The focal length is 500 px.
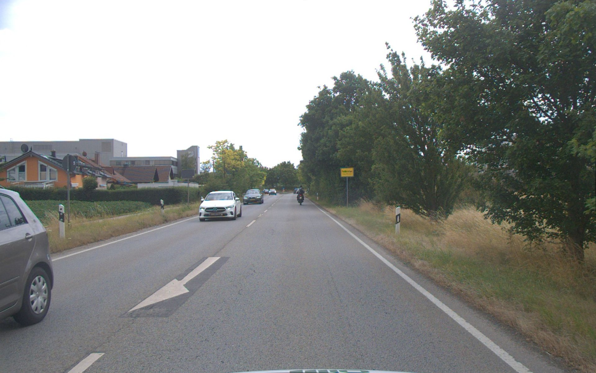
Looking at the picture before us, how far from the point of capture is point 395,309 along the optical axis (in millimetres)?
6343

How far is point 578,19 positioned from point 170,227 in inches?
708

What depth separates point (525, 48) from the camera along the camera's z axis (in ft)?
27.9

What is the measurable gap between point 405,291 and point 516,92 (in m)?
4.24

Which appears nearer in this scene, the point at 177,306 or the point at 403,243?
the point at 177,306

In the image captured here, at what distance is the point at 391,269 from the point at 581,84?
4809 mm

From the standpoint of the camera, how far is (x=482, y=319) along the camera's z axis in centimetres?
587

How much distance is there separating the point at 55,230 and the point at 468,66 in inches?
298

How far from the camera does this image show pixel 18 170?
200 ft

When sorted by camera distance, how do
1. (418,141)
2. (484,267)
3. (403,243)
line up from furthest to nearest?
(418,141) → (403,243) → (484,267)

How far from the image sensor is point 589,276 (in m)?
8.06

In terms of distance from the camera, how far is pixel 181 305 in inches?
254

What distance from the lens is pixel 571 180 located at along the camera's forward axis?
8536 millimetres

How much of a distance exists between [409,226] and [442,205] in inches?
92.8

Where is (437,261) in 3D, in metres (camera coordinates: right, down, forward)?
(2.53, 1.39, 9.42)

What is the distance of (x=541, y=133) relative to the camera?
8645 mm

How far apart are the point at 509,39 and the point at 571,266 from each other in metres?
3.62

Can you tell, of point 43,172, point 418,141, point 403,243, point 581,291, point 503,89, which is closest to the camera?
point 581,291

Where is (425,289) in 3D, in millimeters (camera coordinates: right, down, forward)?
(1839, 1524, 7544)

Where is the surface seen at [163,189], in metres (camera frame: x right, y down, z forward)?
(-16.00, 0.64, 57.41)

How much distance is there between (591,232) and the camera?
31.5 feet

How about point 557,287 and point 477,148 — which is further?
point 477,148

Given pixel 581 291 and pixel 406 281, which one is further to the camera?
pixel 406 281
